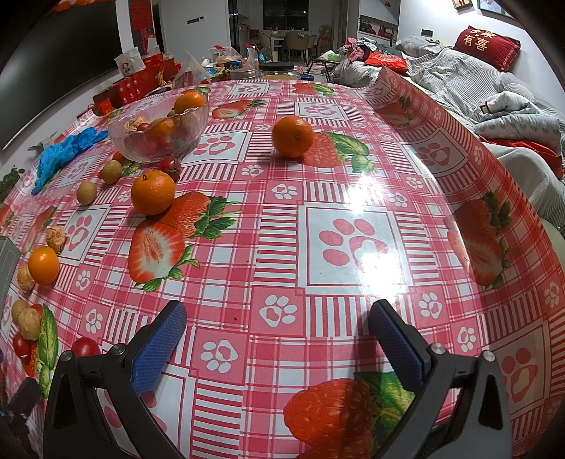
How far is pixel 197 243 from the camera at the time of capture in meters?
0.141

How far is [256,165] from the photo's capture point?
19.2 cm

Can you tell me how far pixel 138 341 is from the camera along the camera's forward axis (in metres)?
0.069

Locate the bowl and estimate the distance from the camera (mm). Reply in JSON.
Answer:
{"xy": [159, 134], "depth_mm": 172}

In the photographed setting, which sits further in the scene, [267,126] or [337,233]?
[267,126]

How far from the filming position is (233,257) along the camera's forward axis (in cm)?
13.5

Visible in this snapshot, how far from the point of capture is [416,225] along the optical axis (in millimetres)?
148

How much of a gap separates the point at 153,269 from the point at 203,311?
49 mm

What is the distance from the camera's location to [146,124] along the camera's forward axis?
0.196 meters

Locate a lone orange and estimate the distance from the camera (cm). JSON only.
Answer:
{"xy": [293, 137], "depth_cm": 17.7}

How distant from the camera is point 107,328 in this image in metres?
0.102

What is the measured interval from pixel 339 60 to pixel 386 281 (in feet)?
7.683

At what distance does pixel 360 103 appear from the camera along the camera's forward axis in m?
0.314

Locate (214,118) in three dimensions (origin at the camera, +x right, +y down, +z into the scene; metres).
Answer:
(-0.090, -0.178, 0.268)

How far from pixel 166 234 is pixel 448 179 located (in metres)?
0.270

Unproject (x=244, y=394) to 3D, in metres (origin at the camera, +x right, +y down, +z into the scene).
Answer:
(-0.016, 0.076, 0.088)

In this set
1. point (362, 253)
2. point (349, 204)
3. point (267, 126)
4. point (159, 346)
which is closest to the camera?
point (159, 346)

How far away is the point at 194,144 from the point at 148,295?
0.177 metres

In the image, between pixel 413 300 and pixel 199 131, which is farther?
pixel 199 131
